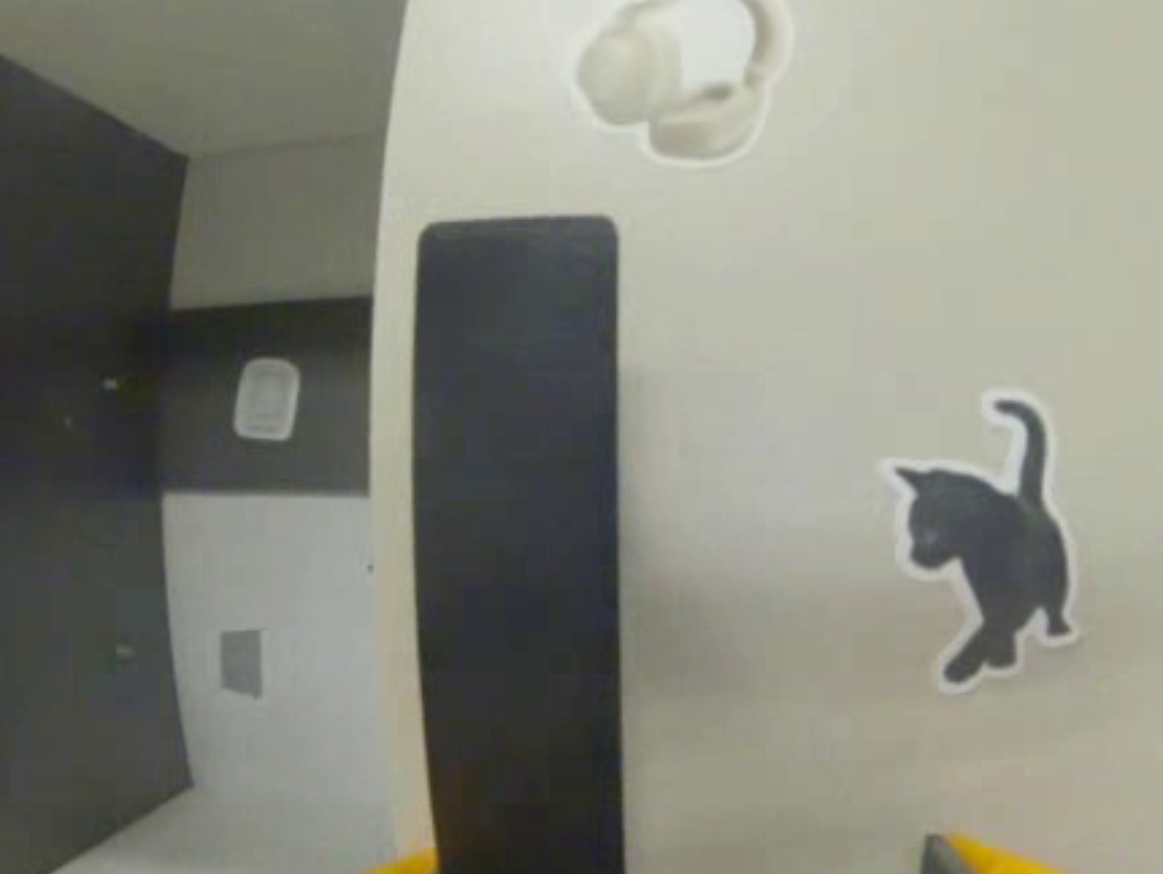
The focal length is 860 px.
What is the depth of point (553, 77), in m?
0.147
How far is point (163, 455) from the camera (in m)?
0.437
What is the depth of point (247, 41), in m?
0.303
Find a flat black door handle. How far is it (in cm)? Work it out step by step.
Location: (517, 591)
Endpoints: (416, 616), (619, 613)
Size in the image = √((619 - 416)² + (616 - 613)²) = 203 px
True size ≈ 3.0 cm
Distance = focal length × true size / size in the image = 860 × 3.0 / 203 = 12.7 cm
